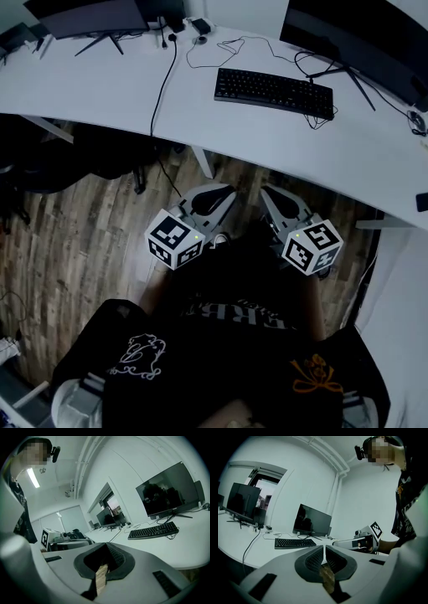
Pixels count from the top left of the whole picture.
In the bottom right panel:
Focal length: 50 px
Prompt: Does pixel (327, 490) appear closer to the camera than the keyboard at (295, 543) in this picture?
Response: No.

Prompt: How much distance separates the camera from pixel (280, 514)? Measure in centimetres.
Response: 62.8 cm.

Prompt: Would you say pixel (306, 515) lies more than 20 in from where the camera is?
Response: Yes.

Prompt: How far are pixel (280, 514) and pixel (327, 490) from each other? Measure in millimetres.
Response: 1150 mm.

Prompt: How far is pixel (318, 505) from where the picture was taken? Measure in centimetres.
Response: 106.0 cm.

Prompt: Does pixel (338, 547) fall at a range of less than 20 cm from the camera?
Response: Yes.

